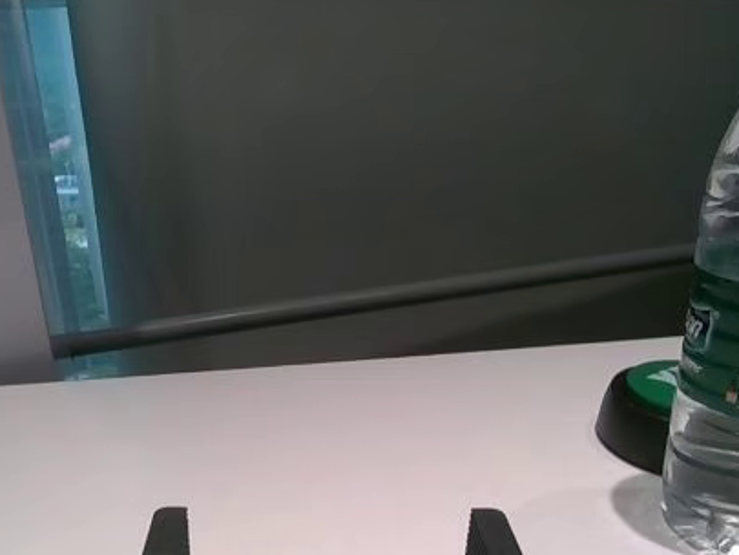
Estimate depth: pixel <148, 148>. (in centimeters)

approximately 85.9 cm

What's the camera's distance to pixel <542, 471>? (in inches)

approximately 14.6 in

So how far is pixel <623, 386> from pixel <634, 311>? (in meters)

approximately 0.744 m

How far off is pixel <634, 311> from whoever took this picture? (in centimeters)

approximately 109.7 cm

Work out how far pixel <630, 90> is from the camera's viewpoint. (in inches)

approximately 39.5 in

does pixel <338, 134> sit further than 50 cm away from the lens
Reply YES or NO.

YES

